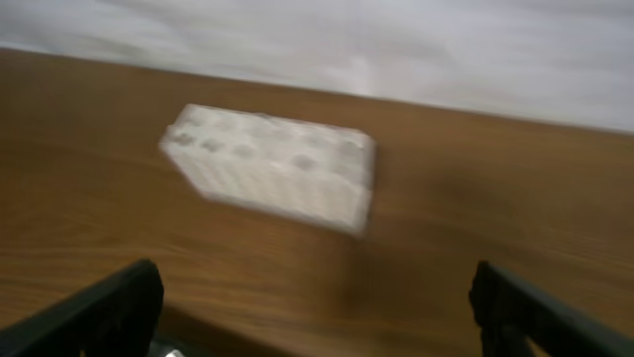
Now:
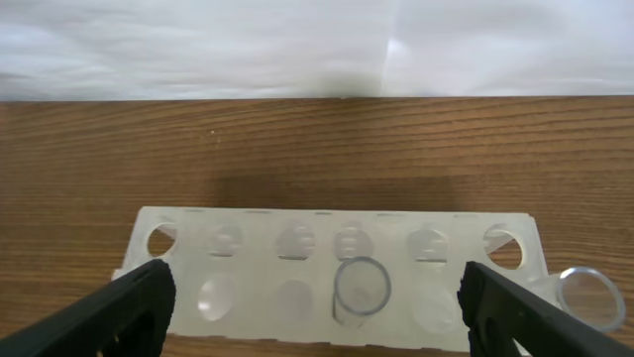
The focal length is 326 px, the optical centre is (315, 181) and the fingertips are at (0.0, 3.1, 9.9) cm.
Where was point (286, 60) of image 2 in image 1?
[295, 61]
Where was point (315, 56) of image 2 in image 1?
[311, 60]
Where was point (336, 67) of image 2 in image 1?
[324, 70]
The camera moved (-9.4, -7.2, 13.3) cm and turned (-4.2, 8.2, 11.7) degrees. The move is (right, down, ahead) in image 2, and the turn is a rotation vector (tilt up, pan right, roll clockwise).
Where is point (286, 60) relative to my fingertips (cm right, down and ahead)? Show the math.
Match in image 1: (295, 61)
Lens distortion: small
Corrected for the turn = (295, 61) rotated by (4.2, -8.2, -11.7) degrees = (218, 42)
Disparity in x = 218 - 286 = -68 px
Pixels from centre = 218 - 315 = -97 px
Depth = (focal length × move right - pixels from centre × move ahead) / disparity = (326 × (-9.4) - (-97) × 13.3) / (-68) = (-3064.4 - (-1290.1)) / (-68) = -1774.3 / (-68) = 26.1 cm
Right of the camera = (x - centre x) × depth / focal length = (286 - 315) × 26.1 / 326 = -2.3 cm
Down from the camera = (y - centre y) × depth / focal length = (60 - 181) × 26.1 / 326 = -9.7 cm
From the fingertips = (right, down, depth) - fingertips = (-2.3, -9.7, 26.1) - (0.0, 3.1, 9.9) = (-2.3, -12.8, 16.2) cm
If I closed now, would that point be between the fingertips? no
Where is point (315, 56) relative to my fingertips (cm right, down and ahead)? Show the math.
Match in image 1: (311, 60)
Lens distortion: small
Corrected for the turn = (311, 60) rotated by (4.2, -8.2, -11.7) degrees = (235, 38)
Disparity in x = 235 - 315 = -80 px
Pixels from centre = 235 - 315 = -80 px
Depth = (focal length × move right - pixels from centre × move ahead) / disparity = (326 × (-9.4) - (-80) × 13.3) / (-80) = (-3064.4 - (-1064)) / (-80) = -2000.4 / (-80) = 25.0 cm
Right of the camera = (x - centre x) × depth / focal length = (315 - 315) × 25.0 / 326 = 0.0 cm
Down from the camera = (y - centre y) × depth / focal length = (56 - 181) × 25.0 / 326 = -9.6 cm
From the fingertips = (right, down, depth) - fingertips = (0.0, -9.6, 25.0) - (0.0, 3.1, 9.9) = (0.0, -12.7, 15.1) cm
If I closed now, would that point be between the fingertips? no
